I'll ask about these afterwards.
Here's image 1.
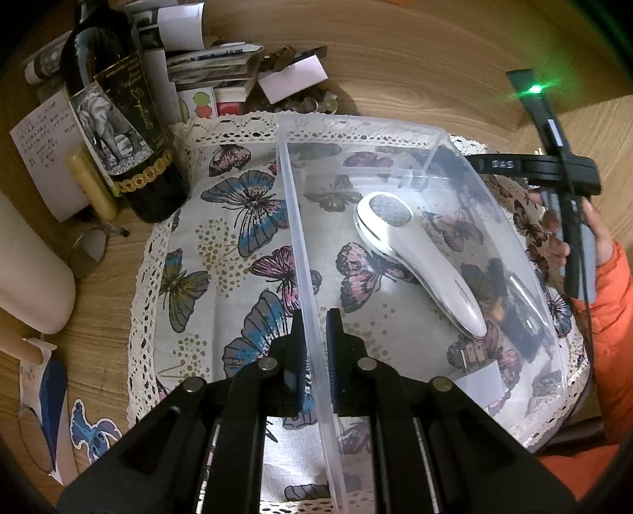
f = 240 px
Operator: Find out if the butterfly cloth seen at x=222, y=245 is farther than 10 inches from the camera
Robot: No
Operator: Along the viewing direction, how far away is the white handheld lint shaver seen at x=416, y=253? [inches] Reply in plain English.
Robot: In this image, the depth of the white handheld lint shaver seen at x=416, y=253 is roughly 6.7 inches.
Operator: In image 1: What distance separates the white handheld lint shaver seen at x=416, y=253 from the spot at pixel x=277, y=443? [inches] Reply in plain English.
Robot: The distance of the white handheld lint shaver seen at x=416, y=253 from the spot at pixel x=277, y=443 is about 6.4 inches.
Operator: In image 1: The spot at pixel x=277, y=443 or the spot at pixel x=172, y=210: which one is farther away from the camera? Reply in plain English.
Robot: Of the spot at pixel x=277, y=443 and the spot at pixel x=172, y=210, the one with the larger depth is the spot at pixel x=172, y=210.
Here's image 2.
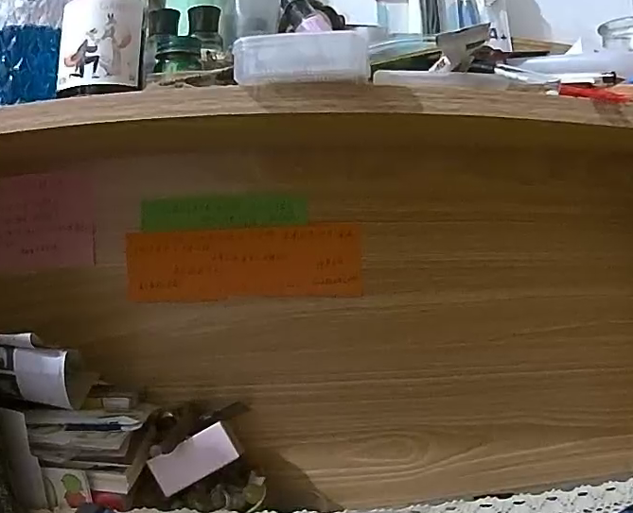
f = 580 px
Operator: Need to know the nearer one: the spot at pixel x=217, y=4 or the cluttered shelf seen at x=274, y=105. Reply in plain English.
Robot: Comparing the spot at pixel x=217, y=4 with the cluttered shelf seen at x=274, y=105, the nearer to the camera is the cluttered shelf seen at x=274, y=105.
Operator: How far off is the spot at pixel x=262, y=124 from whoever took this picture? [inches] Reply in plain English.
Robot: From where the picture was taken, the spot at pixel x=262, y=124 is about 12.9 inches away.
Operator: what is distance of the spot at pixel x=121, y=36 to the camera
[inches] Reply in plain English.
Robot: The spot at pixel x=121, y=36 is at a depth of 12.0 inches.
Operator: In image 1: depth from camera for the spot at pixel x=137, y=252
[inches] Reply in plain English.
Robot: The estimated depth of the spot at pixel x=137, y=252 from the camera is 7.5 inches.
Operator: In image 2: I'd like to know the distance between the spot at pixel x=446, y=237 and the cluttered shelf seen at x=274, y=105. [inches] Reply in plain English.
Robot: The cluttered shelf seen at x=274, y=105 lies at a distance from the spot at pixel x=446, y=237 of about 10.9 inches.
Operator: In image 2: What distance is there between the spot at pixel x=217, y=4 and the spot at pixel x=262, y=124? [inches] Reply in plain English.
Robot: Going straight from the spot at pixel x=217, y=4 to the spot at pixel x=262, y=124 covers 4.9 inches.
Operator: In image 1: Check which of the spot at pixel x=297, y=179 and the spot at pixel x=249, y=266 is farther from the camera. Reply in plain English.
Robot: Of the spot at pixel x=297, y=179 and the spot at pixel x=249, y=266, the one farther from the camera is the spot at pixel x=297, y=179.
